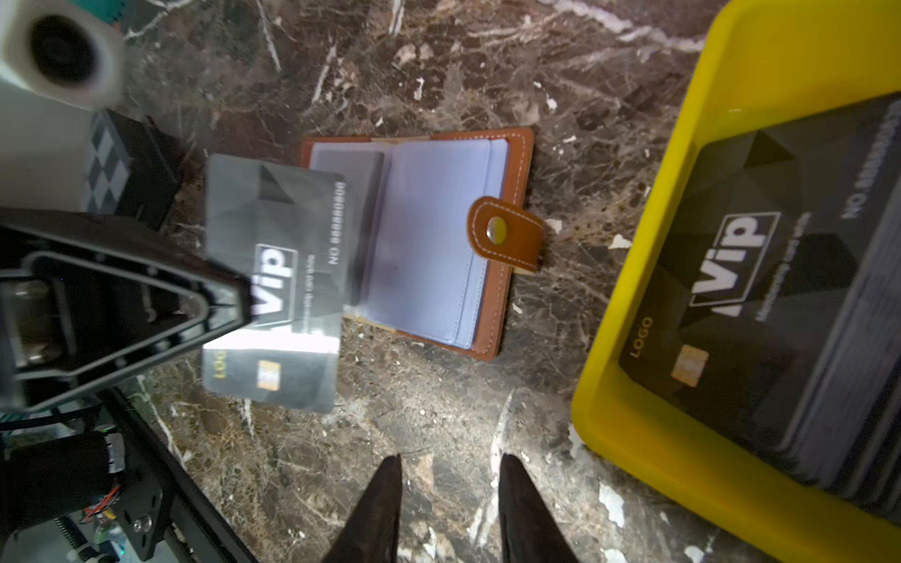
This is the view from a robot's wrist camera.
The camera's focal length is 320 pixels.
Which way does the yellow tray at [634, 390] need to move, left or right, to be horizontally centred in the photo?
=> Left
In the camera view, which way is the card holder at [428, 233] from the yellow tray at [634, 390]: left or right?
=> Left
What's the vertical direction in the image for the gripper to approach the card holder at [428, 233]?
=> Up
